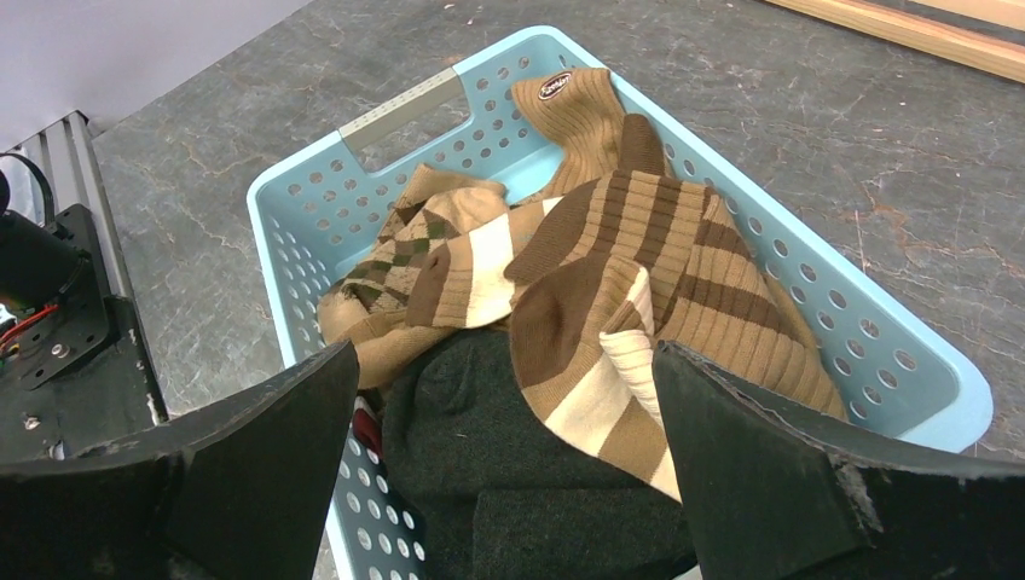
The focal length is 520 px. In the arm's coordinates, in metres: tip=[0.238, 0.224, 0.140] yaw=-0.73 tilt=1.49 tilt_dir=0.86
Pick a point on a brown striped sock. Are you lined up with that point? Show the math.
Brown striped sock: at (571, 108)
Going straight down, the gripper lands at: (552, 440)
Offset right in the image ~ 0.023 m
Offset up in the image ~ 0.181 m
Image right, in the arm's axes = (cos(yaw), sin(yaw)) = (cos(-0.73), sin(-0.73)) = (0.745, -0.667)
Image up, in the arm's axes = (-sin(yaw), cos(yaw)) = (0.667, 0.745)
Move = offset right * image right + offset up * image up = 0.023 * (0.745, -0.667) + 0.181 * (0.667, 0.745) = (0.138, 0.120) m
New position = tip + move = (0.238, 0.224) + (0.138, 0.120) = (0.376, 0.344) m
Length of the move = sqrt(0.138**2 + 0.120**2) = 0.183 m
Lined up (within 0.02 m)? 0.183 >= 0.02, so no
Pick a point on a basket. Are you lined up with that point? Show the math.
Basket: at (913, 386)
Going straight down, the gripper lands at: (552, 440)
Offset right in the image ~ 0.130 m
Offset up in the image ~ 0.003 m
Image right, in the arm's axes = (cos(yaw), sin(yaw)) = (cos(-0.73), sin(-0.73)) = (0.745, -0.667)
Image up, in the arm's axes = (-sin(yaw), cos(yaw)) = (0.667, 0.745)
Move = offset right * image right + offset up * image up = 0.130 * (0.745, -0.667) + 0.003 * (0.667, 0.745) = (0.099, -0.084) m
New position = tip + move = (0.238, 0.224) + (0.099, -0.084) = (0.337, 0.140) m
Length of the move = sqrt(0.099**2 + (-0.084)**2) = 0.130 m
Lined up (within 0.02 m)? 0.130 >= 0.02, so no
